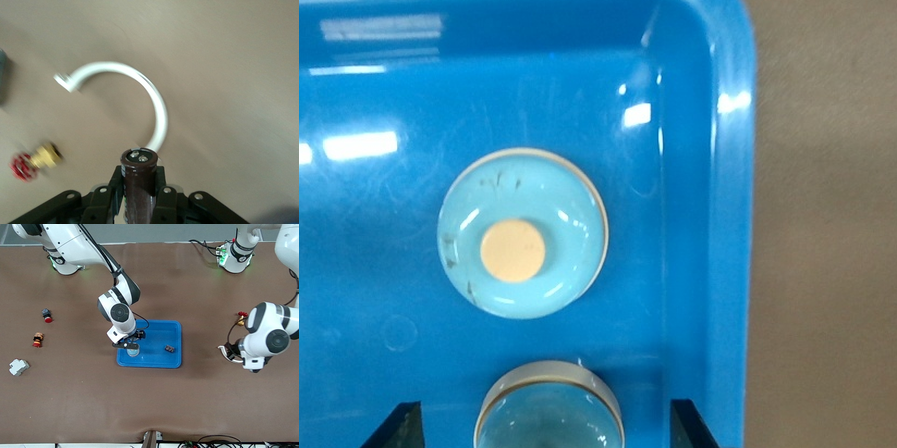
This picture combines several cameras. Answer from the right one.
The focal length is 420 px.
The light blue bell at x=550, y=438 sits 1.5 centimetres from the gripper's fingertips.
